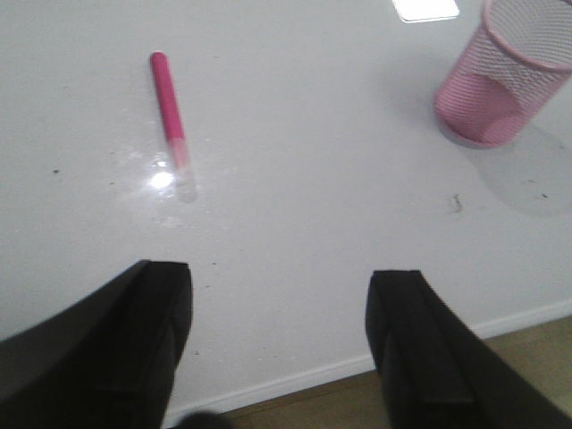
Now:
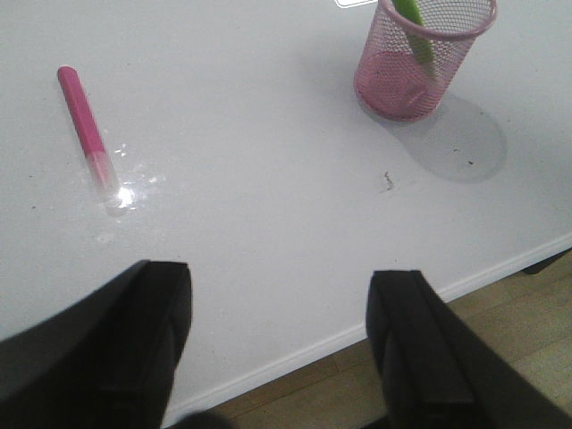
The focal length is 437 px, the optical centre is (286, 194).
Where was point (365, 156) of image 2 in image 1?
[436, 176]
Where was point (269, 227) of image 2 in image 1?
[331, 233]
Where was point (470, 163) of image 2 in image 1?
[544, 196]
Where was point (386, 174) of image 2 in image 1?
[456, 196]
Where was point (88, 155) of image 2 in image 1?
[168, 140]
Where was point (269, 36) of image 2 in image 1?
[351, 44]
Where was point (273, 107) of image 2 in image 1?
[348, 115]
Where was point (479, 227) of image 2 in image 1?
[548, 265]
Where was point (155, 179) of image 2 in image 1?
[227, 170]
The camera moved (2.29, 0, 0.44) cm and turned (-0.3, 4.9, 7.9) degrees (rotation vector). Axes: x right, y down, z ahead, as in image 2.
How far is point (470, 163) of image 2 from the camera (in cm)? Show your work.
Match in image 1: (544, 196)
Lens distortion: small
Without the rotation = (544, 196) rotated by (0.3, -4.9, -7.9) degrees = (494, 162)
Parallax in x = 494 - 470 = 24 px
Pixels from centre = 494 - 286 = 208 px
Depth = (focal length * move right - pixels from centre * move ahead) / parallax = (437 * 2.29 - 208 * 0.44) / 24 = (1000.73 - 91.52) / 24 = 909.21 / 24 = 37.9 cm
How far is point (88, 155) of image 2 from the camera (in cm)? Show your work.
Match in image 1: (168, 140)
Lens distortion: small
Without the rotation = (168, 140) rotated by (0.3, -4.9, -7.9) degrees = (120, 156)
Parallax in x = 120 - 88 = 32 px
Pixels from centre = 120 - 286 = -166 px
Depth = (focal length * move right - pixels from centre * move ahead) / parallax = (437 * 2.29 - (-166) * 0.44) / 32 = (1000.73 - (-73.04)) / 32 = 1073.77 / 32 = 33.6 cm
